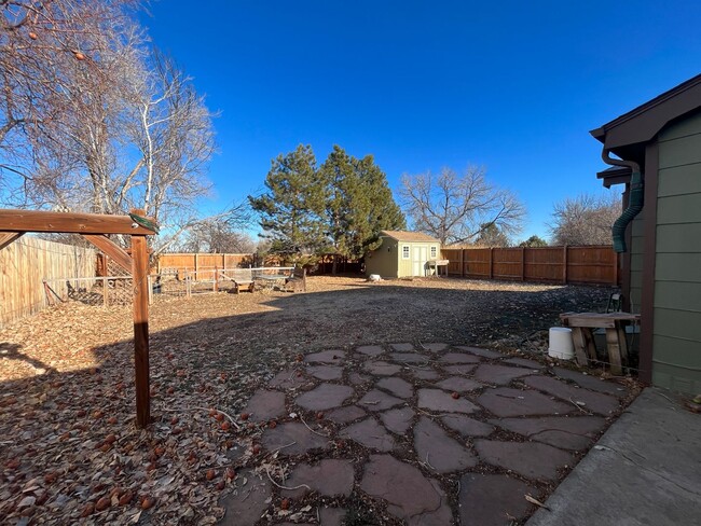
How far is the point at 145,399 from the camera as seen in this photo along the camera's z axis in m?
2.41

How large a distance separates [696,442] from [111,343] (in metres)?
6.52

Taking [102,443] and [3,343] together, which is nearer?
[102,443]

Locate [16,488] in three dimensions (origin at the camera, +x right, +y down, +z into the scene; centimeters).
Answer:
(-190, 128, 179)

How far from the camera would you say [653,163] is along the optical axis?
296 centimetres

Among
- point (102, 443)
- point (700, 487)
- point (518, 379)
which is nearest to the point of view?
point (700, 487)

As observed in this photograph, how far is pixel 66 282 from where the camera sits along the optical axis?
8.70 meters

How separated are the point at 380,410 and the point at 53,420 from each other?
2669 millimetres

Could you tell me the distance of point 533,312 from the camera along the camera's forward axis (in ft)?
21.9

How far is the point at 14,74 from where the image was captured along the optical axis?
346cm

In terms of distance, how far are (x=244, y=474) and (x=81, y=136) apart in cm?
574

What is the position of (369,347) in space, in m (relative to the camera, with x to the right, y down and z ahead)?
(0.26, 1.16, 4.30)

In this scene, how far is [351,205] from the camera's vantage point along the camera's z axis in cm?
1812

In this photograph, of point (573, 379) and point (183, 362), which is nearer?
point (573, 379)

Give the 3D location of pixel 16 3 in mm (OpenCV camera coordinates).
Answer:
(-3136, -2437, 2953)

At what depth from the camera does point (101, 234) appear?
2279 millimetres

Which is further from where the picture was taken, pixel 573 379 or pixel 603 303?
pixel 603 303

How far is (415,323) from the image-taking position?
18.9 feet

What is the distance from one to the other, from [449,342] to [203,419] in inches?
130

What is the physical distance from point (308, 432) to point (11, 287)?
6.62 m

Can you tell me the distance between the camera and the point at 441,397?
9.09ft

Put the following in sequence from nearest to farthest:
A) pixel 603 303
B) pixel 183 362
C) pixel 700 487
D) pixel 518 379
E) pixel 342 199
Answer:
pixel 700 487, pixel 518 379, pixel 183 362, pixel 603 303, pixel 342 199

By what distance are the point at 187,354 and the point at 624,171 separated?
261 inches
